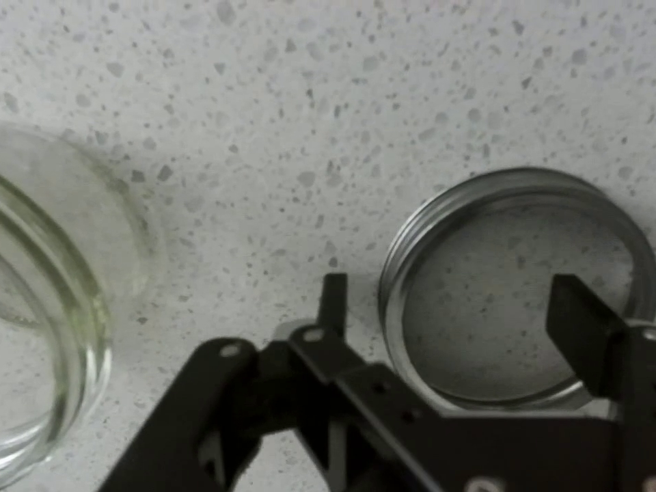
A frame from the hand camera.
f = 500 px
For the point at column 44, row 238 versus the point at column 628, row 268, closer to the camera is the point at column 44, row 238.
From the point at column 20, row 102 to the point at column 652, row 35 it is 0.18 m.
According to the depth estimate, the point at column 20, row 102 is 0.15 m from the camera.
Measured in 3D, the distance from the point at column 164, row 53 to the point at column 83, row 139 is 0.04 m.
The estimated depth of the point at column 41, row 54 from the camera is 0.14 m.
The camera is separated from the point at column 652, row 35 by 0.14 m.
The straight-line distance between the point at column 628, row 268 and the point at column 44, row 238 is 0.17 m.
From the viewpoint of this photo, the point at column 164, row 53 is 0.14 m away.
